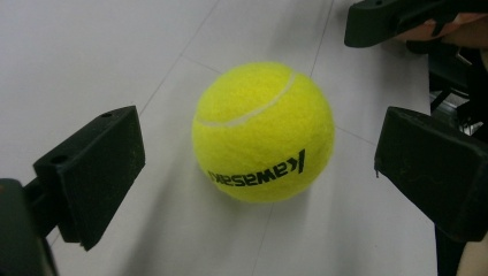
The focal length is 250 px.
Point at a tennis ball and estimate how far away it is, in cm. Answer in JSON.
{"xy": [262, 129], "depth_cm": 9.3}
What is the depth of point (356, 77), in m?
0.210
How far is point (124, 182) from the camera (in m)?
0.078
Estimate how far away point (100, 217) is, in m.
0.066
